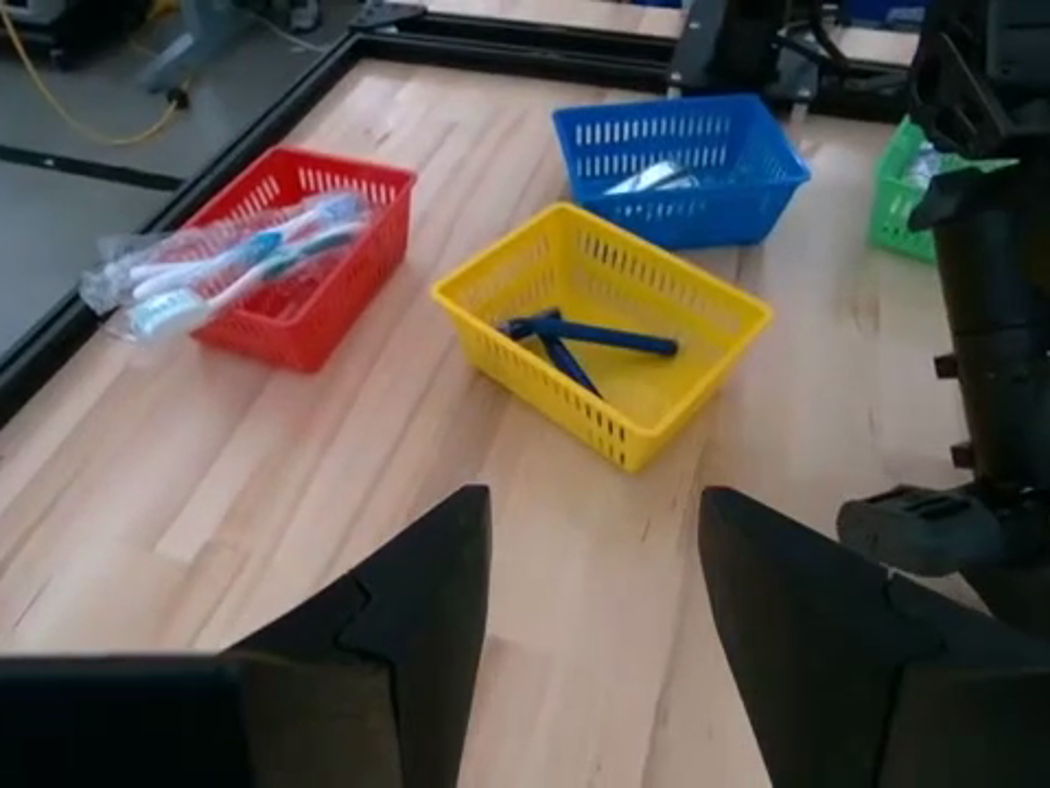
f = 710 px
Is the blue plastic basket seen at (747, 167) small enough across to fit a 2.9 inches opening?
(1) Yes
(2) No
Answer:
(2)
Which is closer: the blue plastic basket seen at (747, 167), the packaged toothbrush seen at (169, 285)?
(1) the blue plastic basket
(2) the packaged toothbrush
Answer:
(2)
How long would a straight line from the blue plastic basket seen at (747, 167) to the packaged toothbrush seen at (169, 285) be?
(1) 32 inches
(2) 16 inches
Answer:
(2)
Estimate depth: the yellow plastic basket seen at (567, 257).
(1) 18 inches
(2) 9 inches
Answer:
(1)
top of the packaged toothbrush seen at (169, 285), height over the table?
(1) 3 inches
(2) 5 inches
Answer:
(1)
